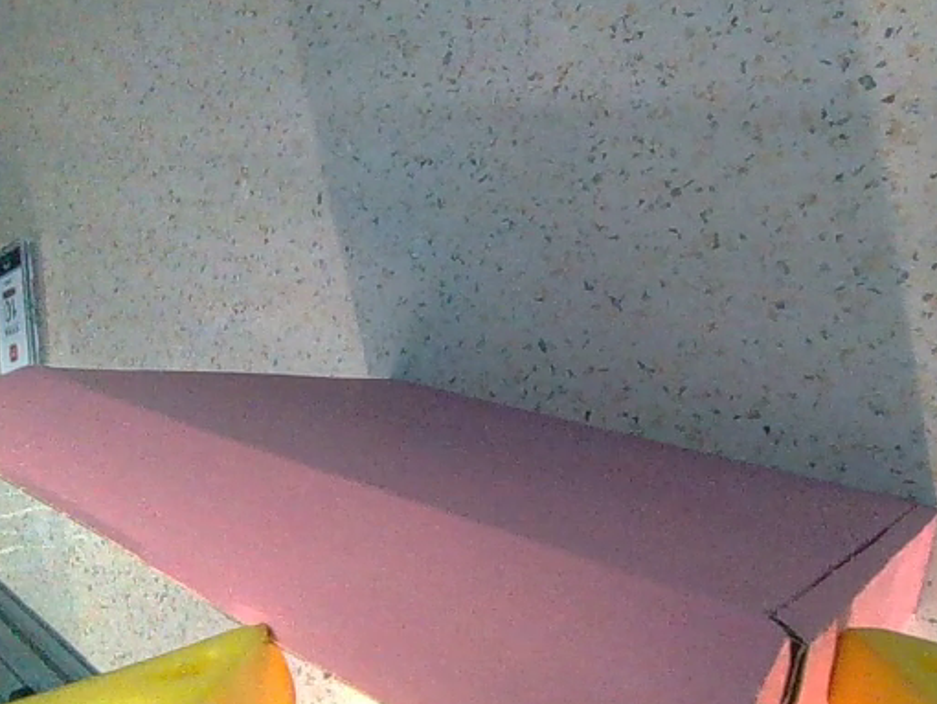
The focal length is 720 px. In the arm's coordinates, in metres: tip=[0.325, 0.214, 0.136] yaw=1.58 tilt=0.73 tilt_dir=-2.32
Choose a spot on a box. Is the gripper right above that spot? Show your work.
Box: pixel (421, 578)
Where the gripper would land: (562, 668)
Gap right in the picture: about -0.017 m
Gap up in the picture: about 0.011 m
Picture right, in the arm's axes = (cos(yaw), sin(yaw)) = (cos(1.58), sin(1.58)) = (-0.009, 1.000)
Picture up, in the arm's axes = (-sin(yaw), cos(yaw)) = (-1.000, -0.009)
Move = gap right * picture right + gap up * picture up = -0.017 * (-0.009, 1.000) + 0.011 * (-1.000, -0.009) = (-0.011, -0.017) m
Target = tip + move = (0.325, 0.214) + (-0.011, -0.017) = (0.314, 0.197) m
Length of the move = sqrt((-0.011)^2 + (-0.017)^2) = 0.02025 m
Lined up (within 0.02 m)? 0.02025 >= 0.02, so no
